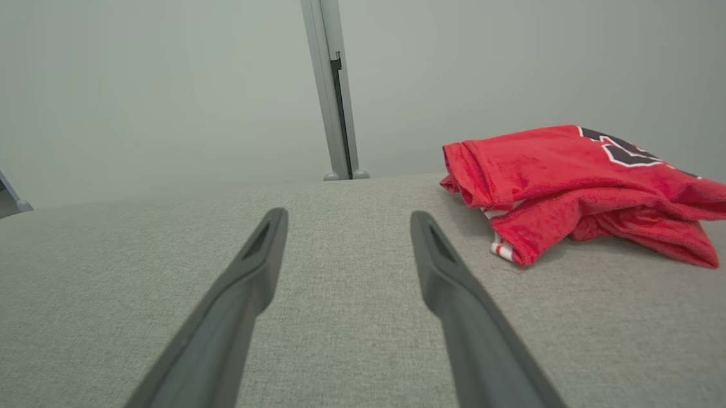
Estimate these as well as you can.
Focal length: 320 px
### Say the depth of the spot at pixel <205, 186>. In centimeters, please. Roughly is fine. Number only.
80

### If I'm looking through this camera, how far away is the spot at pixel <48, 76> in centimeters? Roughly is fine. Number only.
68

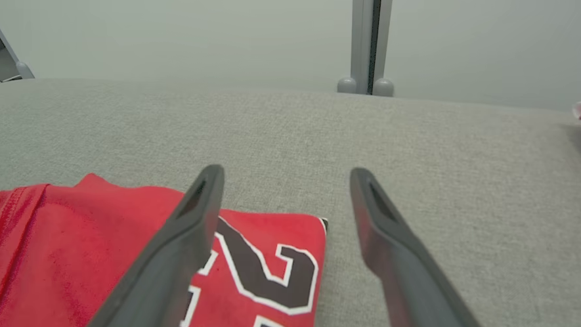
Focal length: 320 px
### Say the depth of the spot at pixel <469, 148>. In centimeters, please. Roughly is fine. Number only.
27

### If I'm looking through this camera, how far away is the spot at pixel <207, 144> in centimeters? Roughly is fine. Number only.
30

